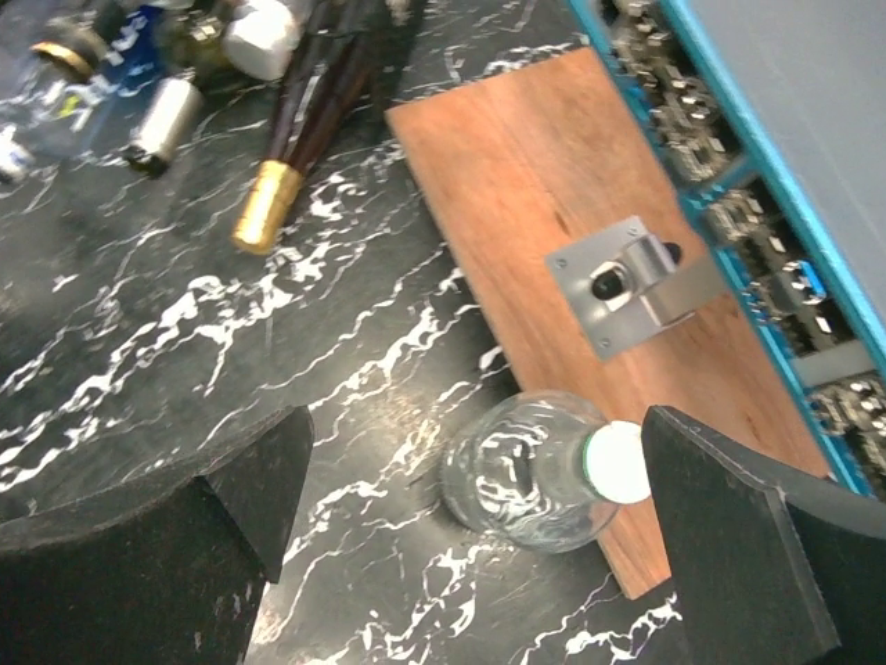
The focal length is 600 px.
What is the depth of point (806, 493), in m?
0.086
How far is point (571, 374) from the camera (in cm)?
48.3
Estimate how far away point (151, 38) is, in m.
0.460
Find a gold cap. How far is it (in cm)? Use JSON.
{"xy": [277, 186], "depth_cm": 43.2}
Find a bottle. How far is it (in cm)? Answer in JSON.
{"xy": [541, 464], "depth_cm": 30.4}
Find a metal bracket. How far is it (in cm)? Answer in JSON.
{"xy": [623, 319], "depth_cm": 49.8}
